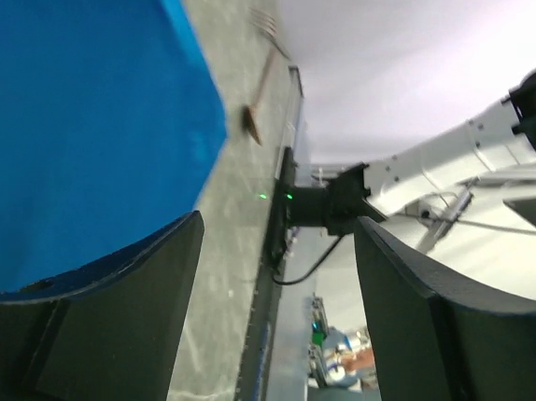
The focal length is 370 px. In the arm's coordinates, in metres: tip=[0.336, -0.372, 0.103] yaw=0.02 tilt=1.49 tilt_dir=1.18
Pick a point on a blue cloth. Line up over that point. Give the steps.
Blue cloth: at (110, 120)
Going straight down, the gripper lands at: (90, 226)
Offset right in the picture ≈ 0.000 m
Offset up in the picture ≈ 0.052 m
Picture right, in the arm's axes = (cos(yaw), sin(yaw)) = (cos(0.02), sin(0.02)) = (1.000, 0.020)
Picture up, in the arm's axes = (-sin(yaw), cos(yaw)) = (-0.020, 1.000)
Move = offset right × picture right + offset up × picture up = 0.000 × (1.000, 0.020) + 0.052 × (-0.020, 1.000) = (-0.001, 0.052) m
Goal = tip + move = (0.336, -0.372) + (-0.001, 0.052) = (0.335, -0.320) m
Length of the move = √((-0.001)² + 0.052²) = 0.052 m
Lined up to begin with (within 0.02 m)? 0.052 ≥ 0.02, so no
